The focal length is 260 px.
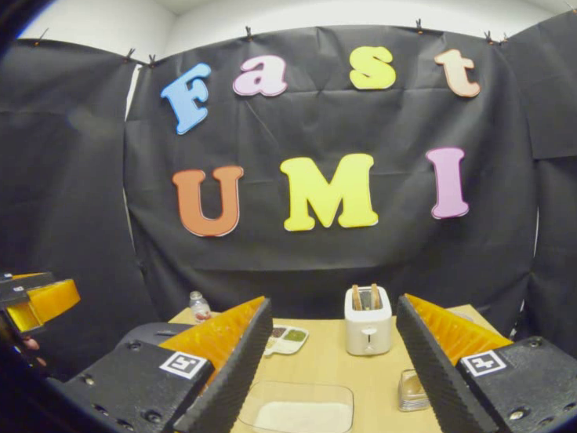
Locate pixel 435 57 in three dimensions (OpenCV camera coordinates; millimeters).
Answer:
(645, -842, 787)

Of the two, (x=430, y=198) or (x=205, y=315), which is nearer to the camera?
(x=205, y=315)

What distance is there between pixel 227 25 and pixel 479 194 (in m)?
1.509

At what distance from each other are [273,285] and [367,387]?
589mm

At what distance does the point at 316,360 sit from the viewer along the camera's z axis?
604 millimetres

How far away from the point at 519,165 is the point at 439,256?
60.3 centimetres

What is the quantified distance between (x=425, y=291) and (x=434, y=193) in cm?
45.3

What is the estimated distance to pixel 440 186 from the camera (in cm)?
82.8

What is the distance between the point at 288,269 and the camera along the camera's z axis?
0.954 meters

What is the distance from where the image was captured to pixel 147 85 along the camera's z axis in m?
0.845

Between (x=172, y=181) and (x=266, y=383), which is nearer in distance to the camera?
(x=266, y=383)

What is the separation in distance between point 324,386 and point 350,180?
0.786m

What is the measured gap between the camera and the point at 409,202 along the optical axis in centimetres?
86.0

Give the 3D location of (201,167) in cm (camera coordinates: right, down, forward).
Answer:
(-36.1, -21.9, 96.9)

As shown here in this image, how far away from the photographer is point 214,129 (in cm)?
95.5

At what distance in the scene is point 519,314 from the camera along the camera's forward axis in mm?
726

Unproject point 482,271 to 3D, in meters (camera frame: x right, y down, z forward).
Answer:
(0.795, 0.283, 0.796)

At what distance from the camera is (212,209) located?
38.76 inches

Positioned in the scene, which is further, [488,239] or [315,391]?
[488,239]

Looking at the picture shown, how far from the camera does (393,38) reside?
0.820 m

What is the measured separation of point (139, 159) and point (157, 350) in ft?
3.449
